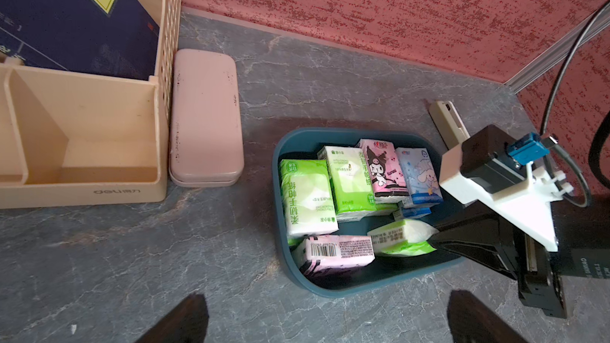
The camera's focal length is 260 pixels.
<question>Poking the slim pink case @ x=203, y=116 so it moves toward the image's vertical centre line: left or right side?</question>
<answer>left</answer>
<question>Before grasping, the arm should get the green packet @ x=400, y=237 into the image centre. Should the camera yaw left or right?</question>
<answer>right</answer>
